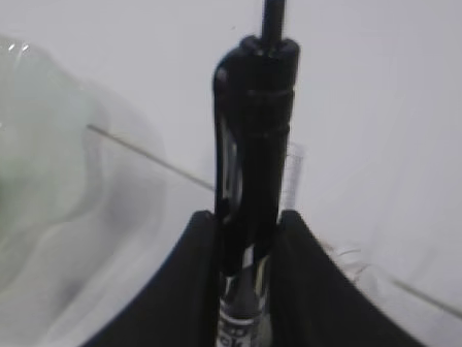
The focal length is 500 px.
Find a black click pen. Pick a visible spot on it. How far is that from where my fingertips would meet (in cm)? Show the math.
Where the fingertips would meet: pixel (242, 226), depth ~ 12.1 cm
Black click pen: pixel (256, 74), depth ~ 9.1 cm
Ahead = object depth - fingertip depth = 9.1 - 12.1 = -3.0 cm
Right of the fingertips ~ 0.3 cm
Down from the fingertips ~ -3.4 cm
Total distance = sqrt(ahead**2 + right**2 + down**2) = sqrt((-3.0)**2 + 0.3**2 + (-3.4)**2) = 4.5 cm
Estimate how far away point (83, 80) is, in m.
0.422
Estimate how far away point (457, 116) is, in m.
0.430
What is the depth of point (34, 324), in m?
0.282
